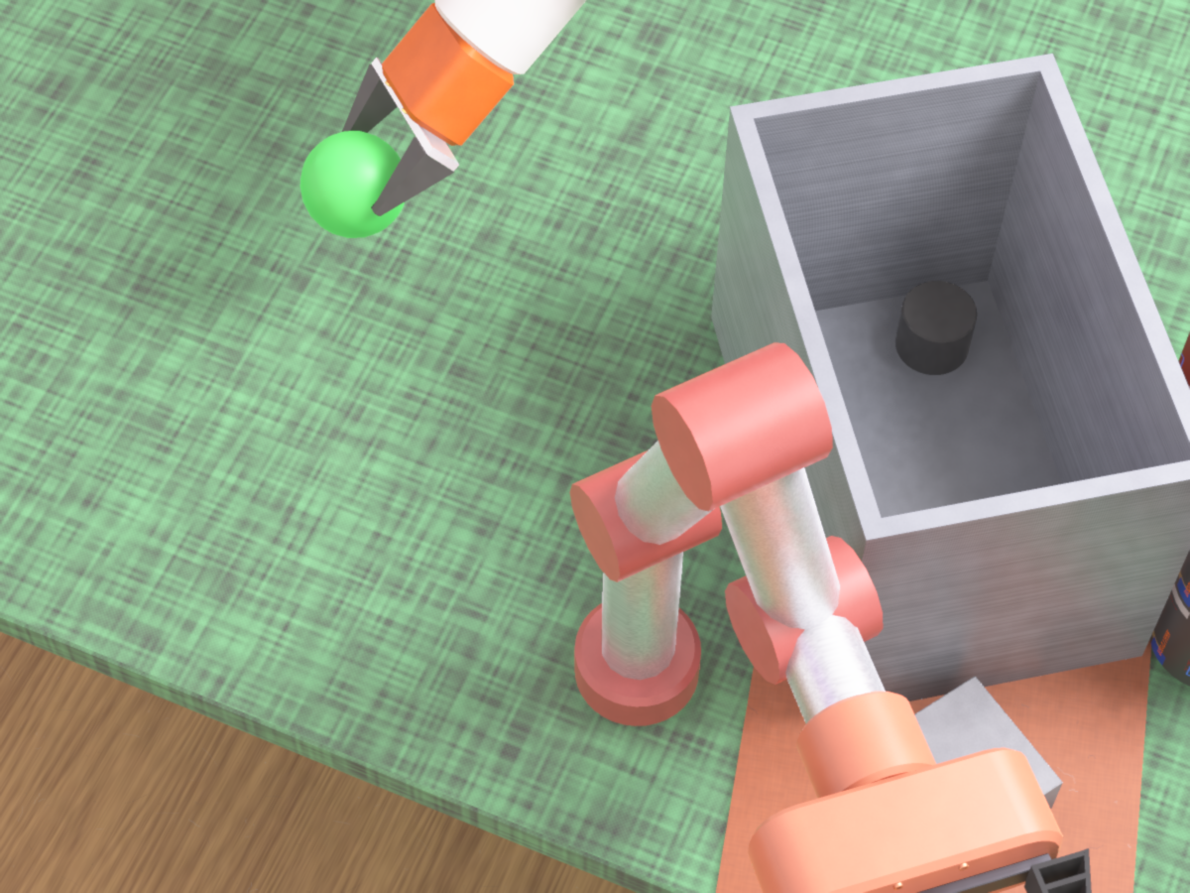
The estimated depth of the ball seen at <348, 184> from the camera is 1.51 metres.
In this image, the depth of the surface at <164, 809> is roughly 2.10 metres.
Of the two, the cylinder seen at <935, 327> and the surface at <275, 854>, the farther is the surface at <275, 854>.
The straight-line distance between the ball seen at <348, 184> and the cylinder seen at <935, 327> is 0.39 metres.
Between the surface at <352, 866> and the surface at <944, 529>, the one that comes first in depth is the surface at <944, 529>.
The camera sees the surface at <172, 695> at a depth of 1.51 metres.
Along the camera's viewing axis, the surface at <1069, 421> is 1.54 metres out.
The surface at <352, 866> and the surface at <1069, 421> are 0.83 metres apart.
